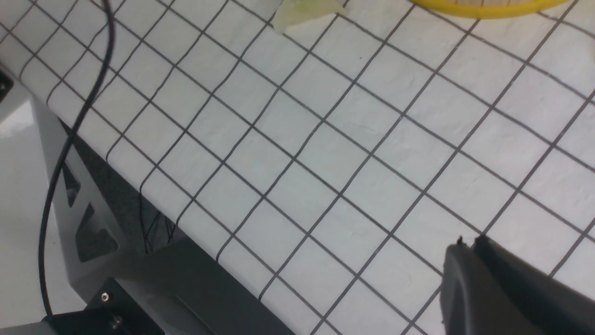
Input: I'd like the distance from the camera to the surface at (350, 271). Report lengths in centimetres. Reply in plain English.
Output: Somewhere near 31.0 centimetres.
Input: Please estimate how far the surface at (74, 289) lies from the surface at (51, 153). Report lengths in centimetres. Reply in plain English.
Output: Around 16.5 centimetres, point to point.
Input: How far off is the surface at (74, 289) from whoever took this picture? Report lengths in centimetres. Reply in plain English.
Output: 50.7 centimetres from the camera.
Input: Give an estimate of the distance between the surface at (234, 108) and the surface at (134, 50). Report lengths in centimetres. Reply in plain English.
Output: Roughly 12.3 centimetres in a straight line.
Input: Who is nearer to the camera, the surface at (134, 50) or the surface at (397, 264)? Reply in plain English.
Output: Looks like the surface at (397, 264).
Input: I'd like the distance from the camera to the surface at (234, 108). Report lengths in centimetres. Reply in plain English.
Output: 36.0 centimetres from the camera.
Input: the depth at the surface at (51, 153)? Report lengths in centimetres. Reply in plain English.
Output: The camera is 47.6 centimetres from the surface at (51, 153).
